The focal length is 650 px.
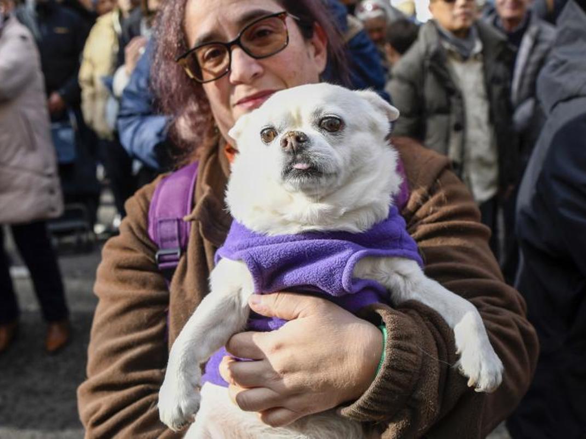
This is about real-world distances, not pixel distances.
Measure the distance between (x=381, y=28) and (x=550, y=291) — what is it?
15.5 ft

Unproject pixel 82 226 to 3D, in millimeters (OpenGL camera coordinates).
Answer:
(-2041, -67, -6264)

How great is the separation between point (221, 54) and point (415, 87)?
8.43 ft

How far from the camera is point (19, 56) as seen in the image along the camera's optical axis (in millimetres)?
4065

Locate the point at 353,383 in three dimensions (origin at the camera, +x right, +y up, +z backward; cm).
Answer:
(13, -35, -136)

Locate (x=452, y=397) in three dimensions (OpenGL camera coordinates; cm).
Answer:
(33, -37, -136)

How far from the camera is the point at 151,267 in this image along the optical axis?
5.50 feet

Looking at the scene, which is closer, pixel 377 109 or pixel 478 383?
pixel 478 383

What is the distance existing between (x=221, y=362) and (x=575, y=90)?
5.03 feet

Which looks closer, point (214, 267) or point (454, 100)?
point (214, 267)

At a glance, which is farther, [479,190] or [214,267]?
[479,190]

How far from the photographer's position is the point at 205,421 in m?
1.54

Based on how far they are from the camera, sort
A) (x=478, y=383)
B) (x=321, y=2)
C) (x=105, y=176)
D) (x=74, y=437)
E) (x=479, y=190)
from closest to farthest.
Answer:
(x=478, y=383) < (x=321, y=2) < (x=74, y=437) < (x=479, y=190) < (x=105, y=176)

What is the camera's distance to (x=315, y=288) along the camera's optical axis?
1454 millimetres

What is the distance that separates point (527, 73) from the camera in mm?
4467

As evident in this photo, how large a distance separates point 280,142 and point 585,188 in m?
1.05

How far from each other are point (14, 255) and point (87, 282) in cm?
145

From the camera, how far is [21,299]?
5296mm

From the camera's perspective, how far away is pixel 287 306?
1.45 metres

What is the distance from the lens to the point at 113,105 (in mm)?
4803

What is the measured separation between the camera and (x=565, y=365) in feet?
6.92

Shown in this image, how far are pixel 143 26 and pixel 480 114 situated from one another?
2356 millimetres

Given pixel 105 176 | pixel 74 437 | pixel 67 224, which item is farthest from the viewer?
pixel 105 176
